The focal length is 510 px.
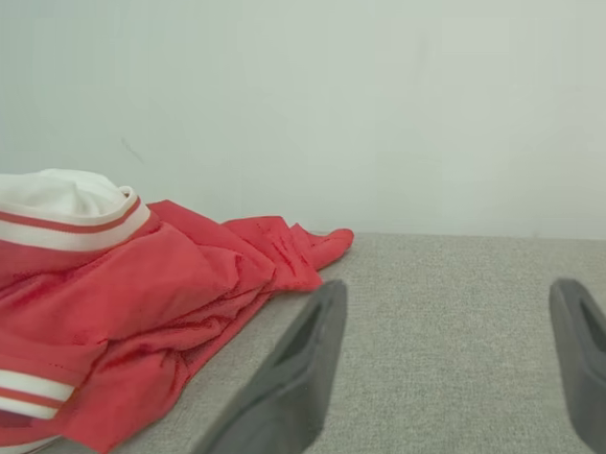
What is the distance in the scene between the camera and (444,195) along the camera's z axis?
0.574 m

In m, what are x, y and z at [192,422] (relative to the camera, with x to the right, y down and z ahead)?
(-0.051, 0.092, 0.250)

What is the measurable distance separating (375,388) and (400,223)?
368mm

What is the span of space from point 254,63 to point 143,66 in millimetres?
114

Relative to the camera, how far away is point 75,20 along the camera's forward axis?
59.2cm

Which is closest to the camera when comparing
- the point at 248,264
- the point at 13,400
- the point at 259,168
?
the point at 13,400

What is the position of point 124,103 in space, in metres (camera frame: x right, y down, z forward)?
(-0.181, -0.128, 0.614)

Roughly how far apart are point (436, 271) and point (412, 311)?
0.197ft

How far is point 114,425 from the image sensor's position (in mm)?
234

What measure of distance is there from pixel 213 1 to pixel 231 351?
392 mm

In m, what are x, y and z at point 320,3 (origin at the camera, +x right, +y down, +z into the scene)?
(0.020, -0.220, 0.532)

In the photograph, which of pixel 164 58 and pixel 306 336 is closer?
pixel 306 336

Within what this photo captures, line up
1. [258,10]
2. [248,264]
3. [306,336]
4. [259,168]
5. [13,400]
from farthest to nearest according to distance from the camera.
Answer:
[259,168] > [258,10] > [248,264] > [13,400] > [306,336]

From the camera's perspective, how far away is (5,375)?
0.713 ft

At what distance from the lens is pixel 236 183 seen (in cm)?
62.1

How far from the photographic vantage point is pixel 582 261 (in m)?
0.353

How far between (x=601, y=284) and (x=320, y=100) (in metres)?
0.357

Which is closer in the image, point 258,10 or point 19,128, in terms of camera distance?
point 258,10

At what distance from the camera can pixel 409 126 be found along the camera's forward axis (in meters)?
0.554

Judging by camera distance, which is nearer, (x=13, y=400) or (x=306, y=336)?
(x=306, y=336)

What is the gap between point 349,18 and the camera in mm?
531

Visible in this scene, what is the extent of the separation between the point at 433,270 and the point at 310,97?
28.2 cm

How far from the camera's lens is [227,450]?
0.230ft
